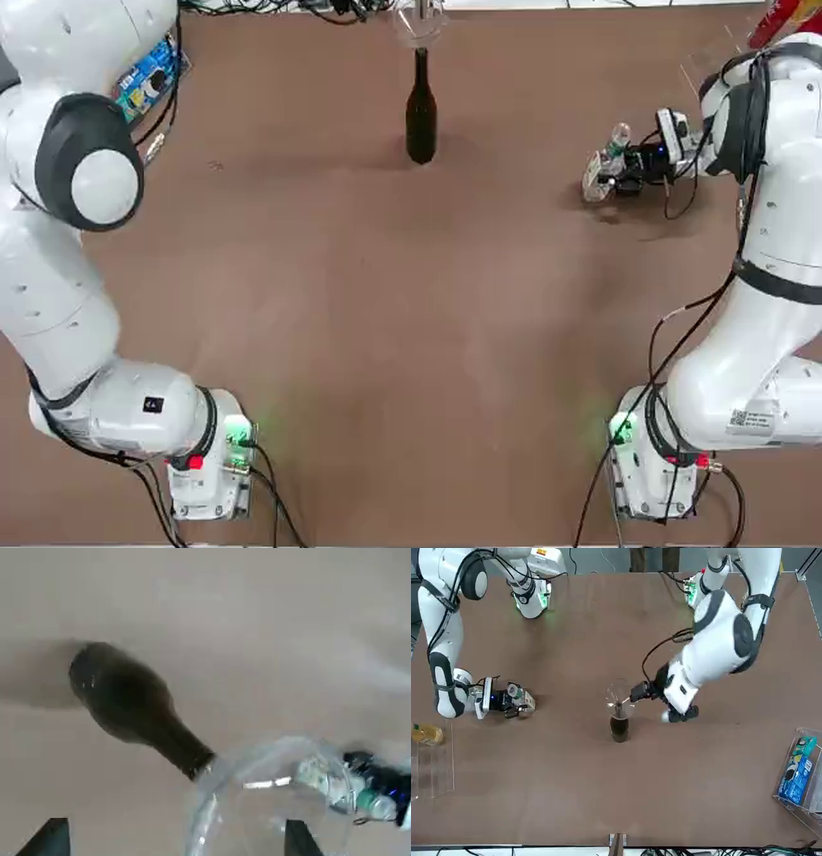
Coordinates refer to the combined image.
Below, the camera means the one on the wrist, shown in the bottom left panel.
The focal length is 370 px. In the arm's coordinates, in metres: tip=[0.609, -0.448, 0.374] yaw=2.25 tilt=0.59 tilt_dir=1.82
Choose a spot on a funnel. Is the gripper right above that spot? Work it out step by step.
Funnel: at (259, 823)
Going straight down, the gripper lands at: (40, 655)
Gap right in the picture ≈ 0.059 m
Gap up in the picture ≈ -0.036 m
Picture right, in the arm's axes = (cos(yaw), sin(yaw)) = (cos(2.25), sin(2.25)) = (-0.628, 0.778)
Picture up, in the arm's axes = (-sin(yaw), cos(yaw)) = (-0.778, -0.628)
Move = gap right × picture right + gap up × picture up = 0.059 × (-0.628, 0.778) + (-0.036) × (-0.778, -0.628) = (-0.009, 0.069) m
Target = tip + move = (0.609, -0.448) + (-0.009, 0.069) = (0.600, -0.379) m
Length of the move = √((-0.009)² + 0.069²) = 0.070 m
Lined up (within 0.02 m)? 0.070 ≥ 0.02, so no
